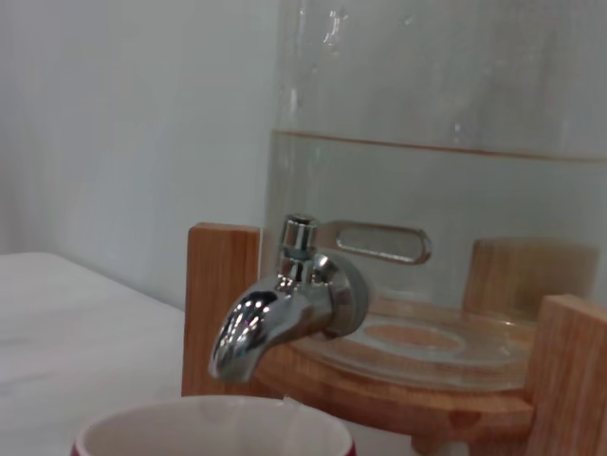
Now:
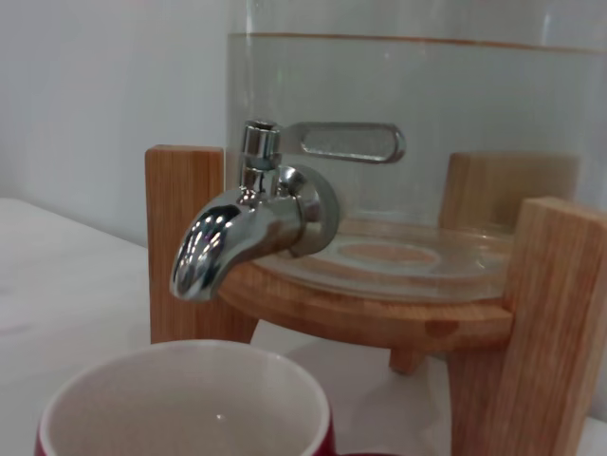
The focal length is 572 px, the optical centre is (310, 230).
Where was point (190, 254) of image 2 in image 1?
[230, 334]
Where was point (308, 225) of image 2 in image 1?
[339, 310]
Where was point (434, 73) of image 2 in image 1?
[460, 176]
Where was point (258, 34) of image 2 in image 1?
[300, 134]
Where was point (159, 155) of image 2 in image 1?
[201, 232]
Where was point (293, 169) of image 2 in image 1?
[326, 258]
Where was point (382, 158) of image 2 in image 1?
[410, 259]
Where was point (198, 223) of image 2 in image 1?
[239, 306]
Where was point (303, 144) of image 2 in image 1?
[338, 240]
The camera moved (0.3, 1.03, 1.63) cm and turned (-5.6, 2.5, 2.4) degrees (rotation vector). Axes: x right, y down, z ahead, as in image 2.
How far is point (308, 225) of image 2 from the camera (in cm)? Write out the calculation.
In image 1: (339, 310)
Lens distortion: small
With the camera's turn undone = (339, 310) rotated by (5.6, -2.5, -2.4) degrees = (316, 253)
Disparity in y = 253 - 225 = 28 px
Pixels from centre = 253 - 230 = 23 px
Depth = (focal length · move down - pixels from centre · move ahead) / disparity = (572 · 1.03 - 23 · 1.63) / 28 = (589.16 - 37.49) / 28 = 551.67 / 28 = 19.7 cm
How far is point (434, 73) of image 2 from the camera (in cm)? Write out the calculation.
In image 1: (460, 176)
Lens distortion: small
With the camera's turn undone = (460, 176) rotated by (5.6, -2.5, -2.4) degrees = (432, 114)
Disparity in y = 114 - 73 = 41 px
Pixels from centre = 114 - 230 = -116 px
Depth = (focal length · move down - pixels from centre · move ahead) / disparity = (572 · 1.03 - (-116) · 1.63) / 41 = (589.16 - (-189.08)) / 41 = 778.24 / 41 = 19.0 cm
